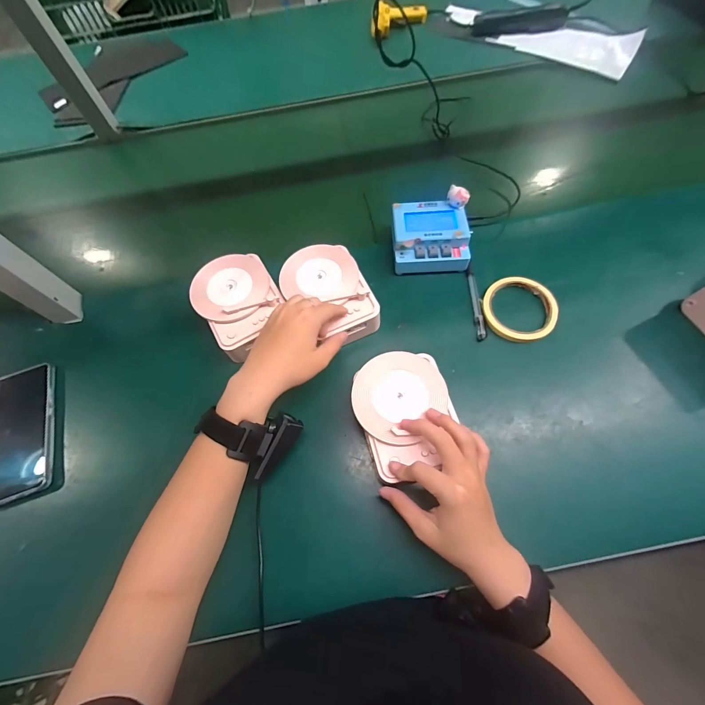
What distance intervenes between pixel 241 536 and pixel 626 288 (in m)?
0.57

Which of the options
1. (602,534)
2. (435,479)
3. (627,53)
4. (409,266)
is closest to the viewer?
(435,479)

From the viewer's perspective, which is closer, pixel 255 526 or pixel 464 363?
pixel 255 526

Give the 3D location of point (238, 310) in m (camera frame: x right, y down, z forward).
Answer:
(-0.142, -0.053, 0.414)

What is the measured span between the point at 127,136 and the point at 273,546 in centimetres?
80.5

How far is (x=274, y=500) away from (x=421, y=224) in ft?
1.31

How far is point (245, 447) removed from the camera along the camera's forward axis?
0.31 metres

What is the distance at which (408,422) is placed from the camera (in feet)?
1.09

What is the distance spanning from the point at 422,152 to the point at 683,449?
595 mm

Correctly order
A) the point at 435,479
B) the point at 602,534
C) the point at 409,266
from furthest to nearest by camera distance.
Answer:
the point at 409,266
the point at 602,534
the point at 435,479

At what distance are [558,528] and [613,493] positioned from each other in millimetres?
73

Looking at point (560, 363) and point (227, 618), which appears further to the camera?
point (560, 363)

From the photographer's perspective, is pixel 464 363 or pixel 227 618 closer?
pixel 227 618

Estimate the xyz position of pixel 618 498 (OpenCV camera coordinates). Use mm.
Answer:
(280, 154, 350)

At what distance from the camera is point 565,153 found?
631mm

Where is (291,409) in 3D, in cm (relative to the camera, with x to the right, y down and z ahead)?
(-7.1, 6.6, 38.6)

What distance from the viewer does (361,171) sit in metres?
0.60

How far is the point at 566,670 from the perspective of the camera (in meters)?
0.25

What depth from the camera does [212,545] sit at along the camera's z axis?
1.019 feet

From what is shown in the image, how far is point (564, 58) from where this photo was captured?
2.278 feet

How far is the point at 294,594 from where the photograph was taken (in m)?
0.33

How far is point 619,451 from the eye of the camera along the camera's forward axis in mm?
359
